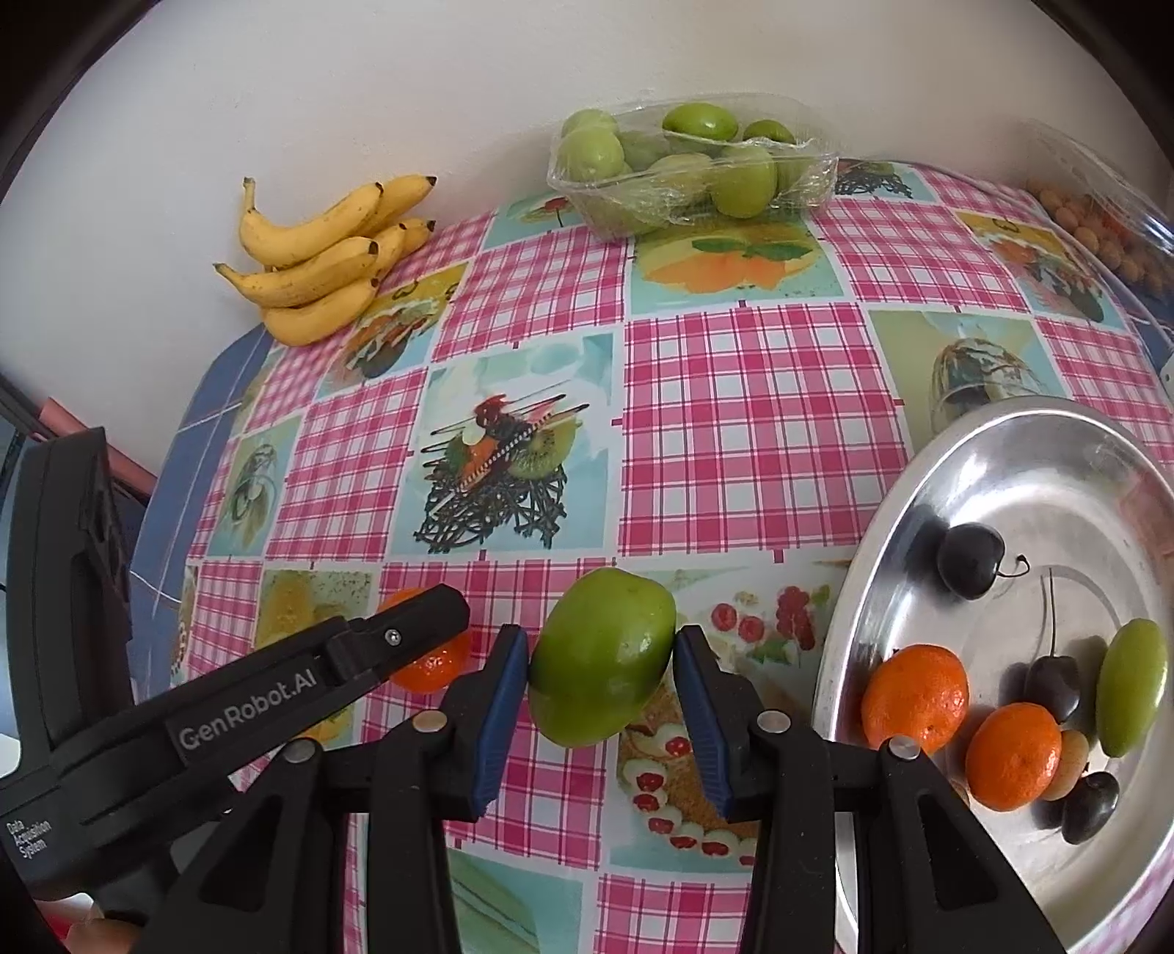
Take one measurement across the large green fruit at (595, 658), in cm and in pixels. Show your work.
Actual span: about 3.4 cm
Endpoints: (539, 637), (661, 684)
Apparent span = sqrt((661 - 539)^2 + (684 - 637)^2) = 131 px
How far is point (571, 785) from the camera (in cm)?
14.5
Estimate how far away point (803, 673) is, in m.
0.14
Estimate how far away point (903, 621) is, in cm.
12.9
